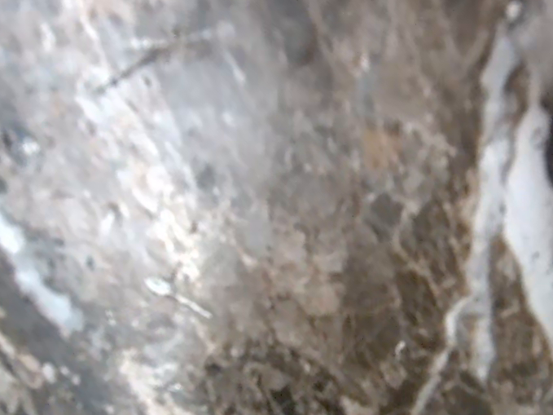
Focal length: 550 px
Estimate, in the real 3D scene, the distance from the point at (333, 48) to the point at (434, 393).
(1) 4.8 centimetres
(2) 10.2 centimetres
Answer:
1
Camera-to-point at (434, 393) range?
(1) 11.4 centimetres
(2) 7.9 centimetres
Answer:
2
Find the distance between the point at (69, 125) and the camera.
(1) 15.8 centimetres
(2) 32.3 centimetres
(3) 66.2 centimetres
(4) 7.7 centimetres
Answer:
4
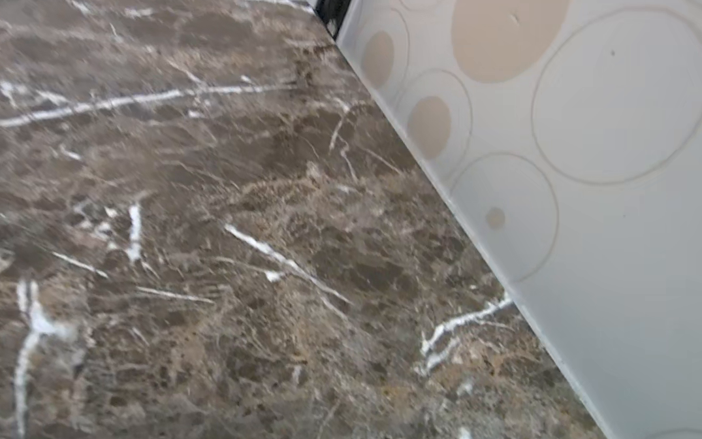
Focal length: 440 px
Estimate, in the real 3D scene, the distance from the point at (21, 188) to the point at (399, 331).
(1) 82.3 centimetres
(2) 22.7 centimetres
(3) 12.0 centimetres
(4) 43.3 centimetres
Answer:
2
Camera-to-point at (518, 158) range?
(1) 39.6 centimetres
(2) 156.9 centimetres
(3) 78.8 centimetres
(4) 19.9 centimetres
Answer:
1
Find the distance between the point at (21, 188) and the camera.
(1) 21.0 centimetres
(2) 34.8 centimetres
(3) 12.7 centimetres
Answer:
1
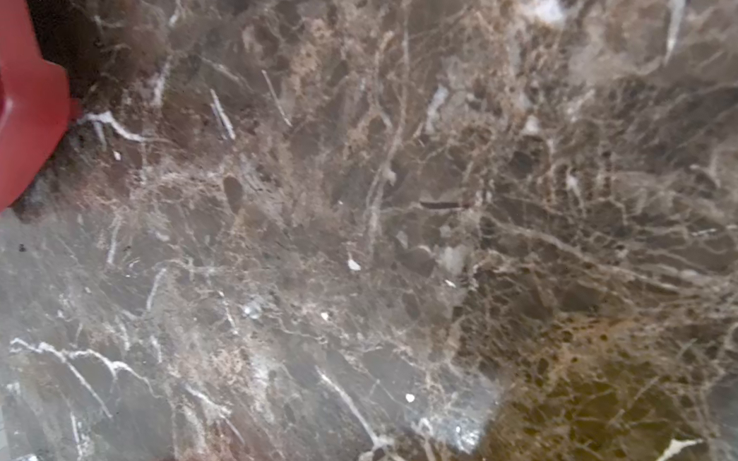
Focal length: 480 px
Estimate, in the real 3D scene, the distance from the point at (199, 93) to the point at (477, 130).
(1) 8.8 centimetres
(2) 59.2 centimetres
(3) 16.6 centimetres
(4) 31.3 centimetres
Answer:
3
Camera-to-point at (199, 93) range?
(1) 27.2 centimetres
(2) 12.7 centimetres
Answer:
1
Find the distance between the point at (537, 414) and the camera.
(1) 15.0 centimetres
(2) 9.5 centimetres
(3) 23.7 centimetres
(4) 37.6 centimetres
Answer:
1
